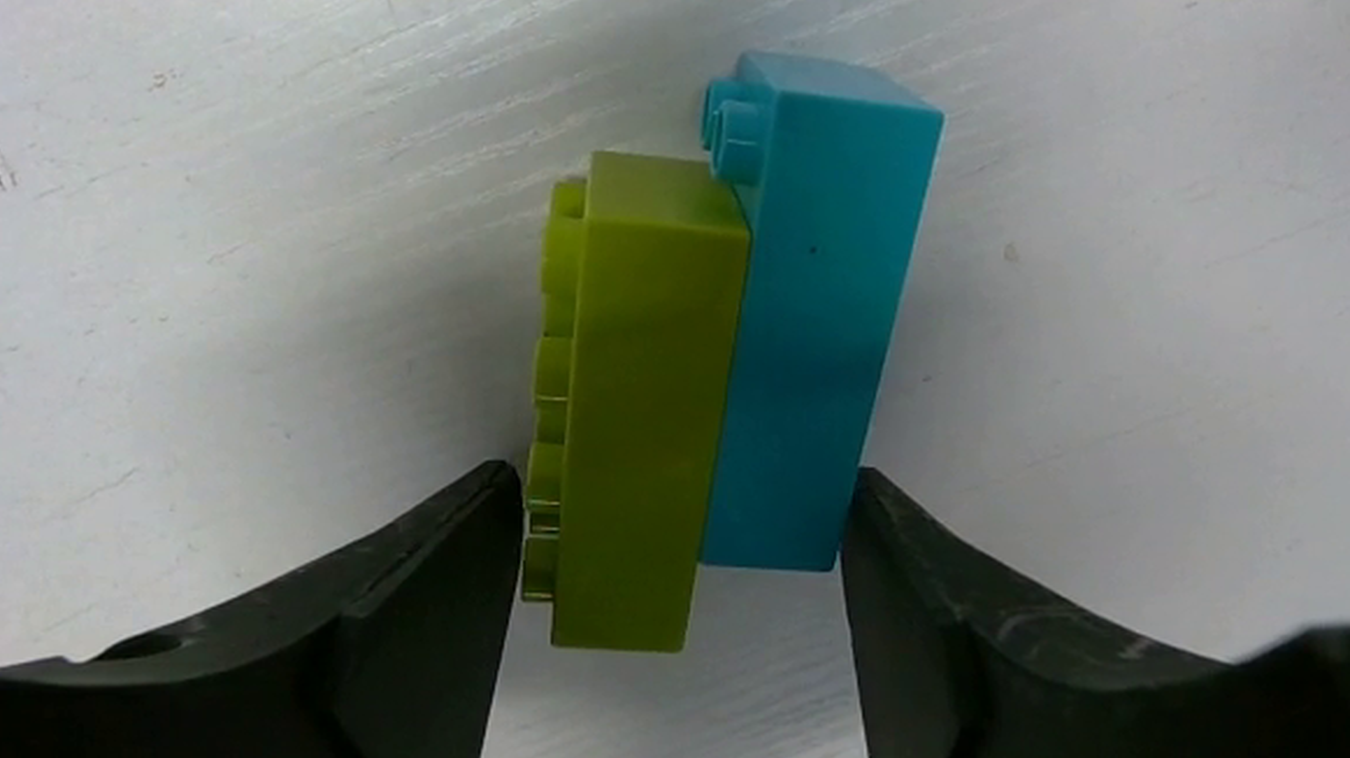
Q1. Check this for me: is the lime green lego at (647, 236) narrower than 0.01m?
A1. no

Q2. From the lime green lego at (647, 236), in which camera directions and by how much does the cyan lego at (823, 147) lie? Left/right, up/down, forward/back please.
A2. 0.020m right, 0.009m up, 0.003m back

